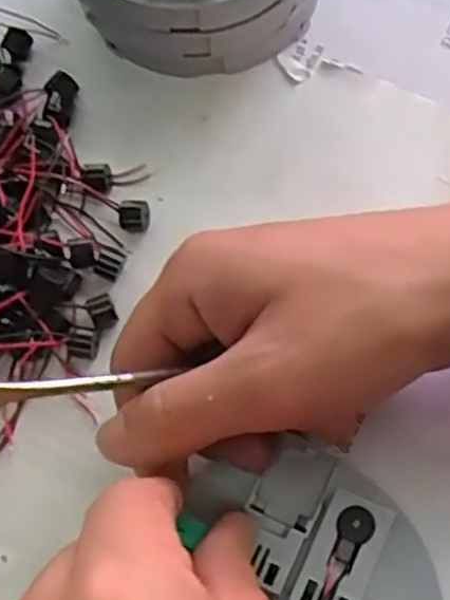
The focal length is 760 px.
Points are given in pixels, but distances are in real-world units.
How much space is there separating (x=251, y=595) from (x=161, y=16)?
21.1cm

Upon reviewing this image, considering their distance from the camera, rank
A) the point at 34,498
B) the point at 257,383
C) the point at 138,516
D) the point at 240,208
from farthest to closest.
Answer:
the point at 240,208
the point at 34,498
the point at 257,383
the point at 138,516

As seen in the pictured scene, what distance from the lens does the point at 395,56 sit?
32.8cm

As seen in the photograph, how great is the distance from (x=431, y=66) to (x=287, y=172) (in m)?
0.081

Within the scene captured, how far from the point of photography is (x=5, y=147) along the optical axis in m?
0.310

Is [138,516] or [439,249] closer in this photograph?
[138,516]

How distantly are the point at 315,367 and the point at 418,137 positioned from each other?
15.3 cm

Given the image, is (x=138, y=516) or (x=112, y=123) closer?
(x=138, y=516)

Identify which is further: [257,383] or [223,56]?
[223,56]

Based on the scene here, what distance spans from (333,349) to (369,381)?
0.014 m

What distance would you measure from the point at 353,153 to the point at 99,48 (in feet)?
0.405

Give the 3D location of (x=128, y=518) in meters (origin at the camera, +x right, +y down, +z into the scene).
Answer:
(-0.022, 0.051, 0.179)

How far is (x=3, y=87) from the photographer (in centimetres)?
33.2

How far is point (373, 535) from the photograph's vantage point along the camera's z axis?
0.241 m

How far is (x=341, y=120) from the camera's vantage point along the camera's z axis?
12.53 inches

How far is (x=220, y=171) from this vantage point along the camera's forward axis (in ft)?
1.026

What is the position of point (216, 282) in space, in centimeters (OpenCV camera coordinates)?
(-0.2, -0.5, 22.1)

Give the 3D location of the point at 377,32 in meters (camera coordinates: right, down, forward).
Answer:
(0.067, -0.117, 0.333)

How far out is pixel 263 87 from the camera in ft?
1.070

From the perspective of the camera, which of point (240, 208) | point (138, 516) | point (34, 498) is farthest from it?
point (240, 208)

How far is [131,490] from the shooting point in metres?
0.195

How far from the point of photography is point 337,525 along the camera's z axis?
0.243 metres

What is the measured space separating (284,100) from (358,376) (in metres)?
0.160
